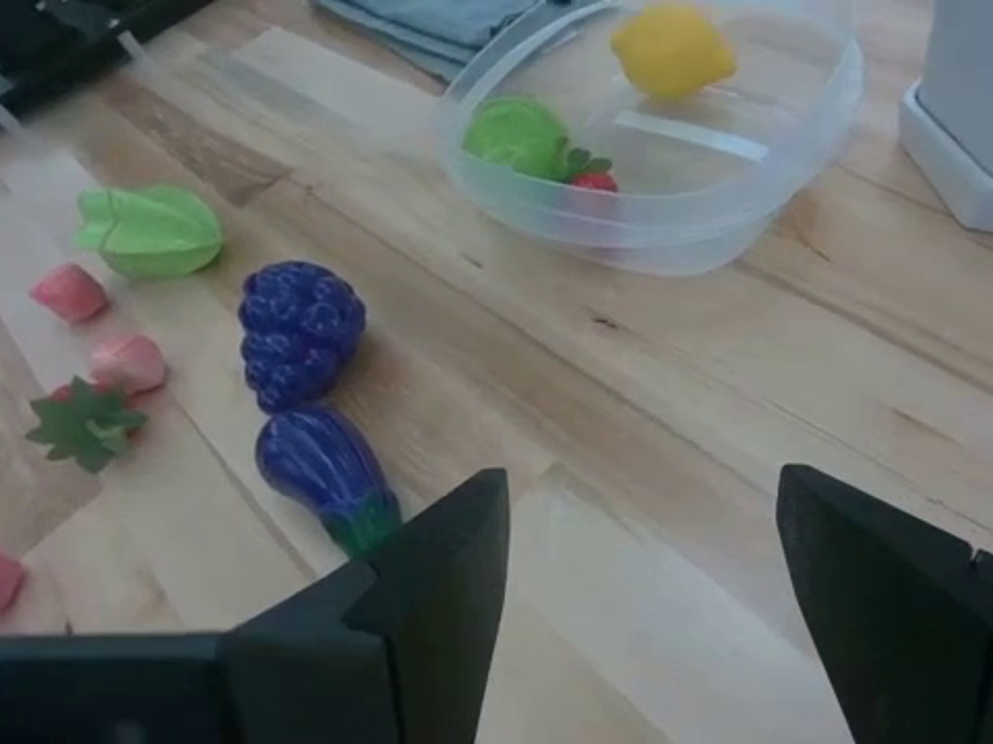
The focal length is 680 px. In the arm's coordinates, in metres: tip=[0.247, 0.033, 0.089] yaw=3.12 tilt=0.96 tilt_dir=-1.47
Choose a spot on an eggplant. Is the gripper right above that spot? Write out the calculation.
Eggplant: pixel (319, 466)
Where the gripper would land: (682, 645)
Gap right in the picture ≈ -0.119 m
Gap up in the picture ≈ 0.057 m
Picture right, in the arm's axes = (cos(yaw), sin(yaw)) = (cos(3.12), sin(3.12)) = (-1.000, 0.022)
Picture up, in the arm's axes = (-sin(yaw), cos(yaw)) = (-0.022, -1.000)
Move = gap right × picture right + gap up × picture up = -0.119 × (-1.000, 0.022) + 0.057 × (-0.022, -1.000) = (0.118, -0.060) m
Target = tip + move = (0.247, 0.033) + (0.118, -0.060) = (0.365, -0.027) m
Length of the move = √(0.118² + (-0.060)²) = 0.132 m
Lined up (within 0.02 m)? 0.132 ≥ 0.02, so no
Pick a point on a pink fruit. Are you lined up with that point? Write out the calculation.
Pink fruit: pixel (71, 292)
Where the gripper would land: (682, 645)
Gap right in the picture ≈ -0.295 m
Gap up in the picture ≈ 0.178 m
Picture right, in the arm's axes = (cos(yaw), sin(yaw)) = (cos(3.12), sin(3.12)) = (-1.000, 0.022)
Picture up, in the arm's axes = (-sin(yaw), cos(yaw)) = (-0.022, -1.000)
Move = gap right × picture right + gap up × picture up = -0.295 × (-1.000, 0.022) + 0.178 × (-0.022, -1.000) = (0.291, -0.184) m
Target = tip + move = (0.247, 0.033) + (0.291, -0.184) = (0.538, -0.151) m
Length of the move = √(0.291² + (-0.184)²) = 0.344 m
Lined up (within 0.02 m)? 0.344 ≥ 0.02, so no
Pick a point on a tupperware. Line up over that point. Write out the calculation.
Tupperware: pixel (718, 151)
Where the gripper would land: (682, 645)
Gap right in the picture ≈ 0.035 m
Gap up in the picture ≈ 0.226 m
Picture right, in the arm's axes = (cos(yaw), sin(yaw)) = (cos(3.12), sin(3.12)) = (-1.000, 0.022)
Picture up, in the arm's axes = (-sin(yaw), cos(yaw)) = (-0.022, -1.000)
Move = gap right × picture right + gap up × picture up = 0.035 × (-1.000, 0.022) + 0.226 × (-0.022, -1.000) = (-0.040, -0.225) m
Target = tip + move = (0.247, 0.033) + (-0.040, -0.225) = (0.207, -0.192) m
Length of the move = √((-0.040)² + (-0.225)²) = 0.229 m
Lined up before the move (within 0.02 m)? 0.229 ≥ 0.02, so no
